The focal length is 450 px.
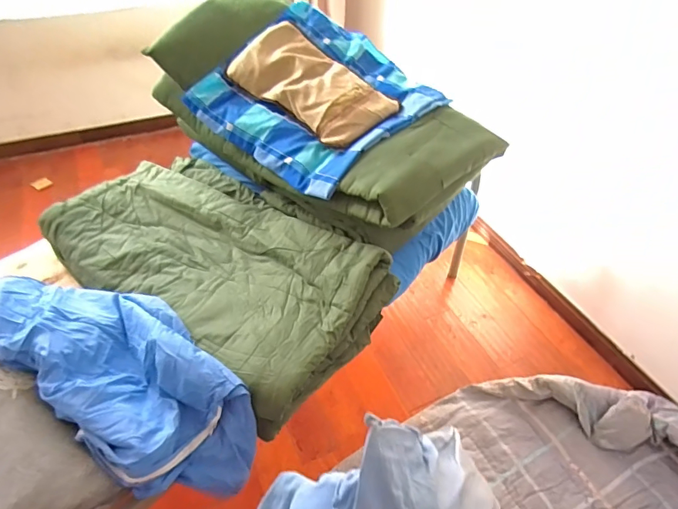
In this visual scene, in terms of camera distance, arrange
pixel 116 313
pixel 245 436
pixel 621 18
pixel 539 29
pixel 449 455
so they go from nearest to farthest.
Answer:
pixel 449 455, pixel 245 436, pixel 116 313, pixel 621 18, pixel 539 29

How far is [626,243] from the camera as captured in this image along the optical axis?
1.633 metres

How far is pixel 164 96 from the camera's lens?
139.1 centimetres

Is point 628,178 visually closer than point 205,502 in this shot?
No

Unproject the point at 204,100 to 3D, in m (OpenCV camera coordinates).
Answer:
(-0.386, -0.443, 1.288)

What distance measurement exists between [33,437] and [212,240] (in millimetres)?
615

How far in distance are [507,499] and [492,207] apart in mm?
1255

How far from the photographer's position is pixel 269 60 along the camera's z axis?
127.2 cm

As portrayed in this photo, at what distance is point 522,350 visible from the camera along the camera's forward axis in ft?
5.966

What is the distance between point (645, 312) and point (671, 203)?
1.270ft

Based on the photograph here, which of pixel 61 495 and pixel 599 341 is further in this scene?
pixel 599 341

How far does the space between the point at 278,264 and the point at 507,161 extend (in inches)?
54.25

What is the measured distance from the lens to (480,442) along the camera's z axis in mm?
1438

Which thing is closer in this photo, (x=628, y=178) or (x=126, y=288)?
(x=126, y=288)

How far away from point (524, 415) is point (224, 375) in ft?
3.521

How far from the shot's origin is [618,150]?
1676 mm

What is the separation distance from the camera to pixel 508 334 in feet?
6.166

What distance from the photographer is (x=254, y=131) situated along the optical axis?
48.69 inches

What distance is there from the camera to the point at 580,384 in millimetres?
1486

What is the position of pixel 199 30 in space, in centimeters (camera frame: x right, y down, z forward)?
(-42.1, -67.4, 135.3)

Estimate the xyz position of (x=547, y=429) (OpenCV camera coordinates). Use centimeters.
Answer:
(68.1, 57.2, 146.7)

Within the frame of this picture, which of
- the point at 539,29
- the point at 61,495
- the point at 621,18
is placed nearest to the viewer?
the point at 61,495

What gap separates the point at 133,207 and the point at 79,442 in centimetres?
74.4
